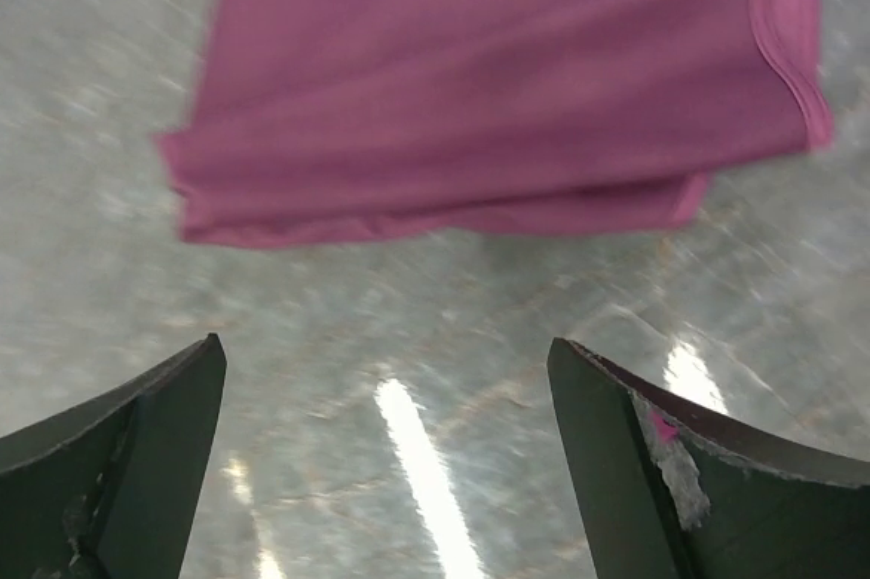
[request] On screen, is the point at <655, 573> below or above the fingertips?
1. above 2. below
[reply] 2
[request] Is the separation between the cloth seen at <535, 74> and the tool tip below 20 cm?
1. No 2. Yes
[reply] 2
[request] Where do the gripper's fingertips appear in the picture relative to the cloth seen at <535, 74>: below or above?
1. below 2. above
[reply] 1
